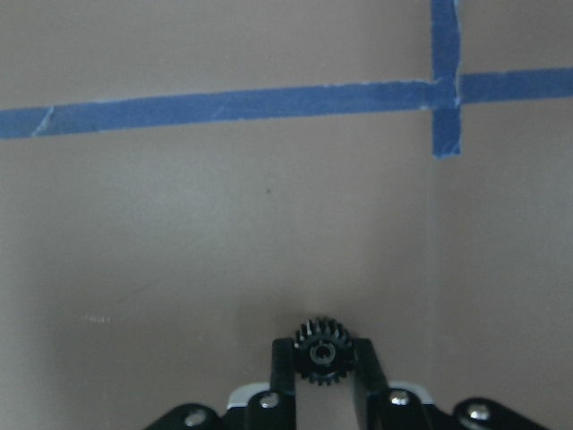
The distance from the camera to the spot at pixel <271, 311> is 15 centimeters.
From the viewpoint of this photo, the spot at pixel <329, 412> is 15 centimeters away.
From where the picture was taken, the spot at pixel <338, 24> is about 14 centimeters away.
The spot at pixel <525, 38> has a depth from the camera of 14 centimeters.
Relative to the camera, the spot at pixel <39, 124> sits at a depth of 14 centimeters.
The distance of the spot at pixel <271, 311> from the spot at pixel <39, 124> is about 11 centimeters.
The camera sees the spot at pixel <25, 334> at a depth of 16 centimeters.
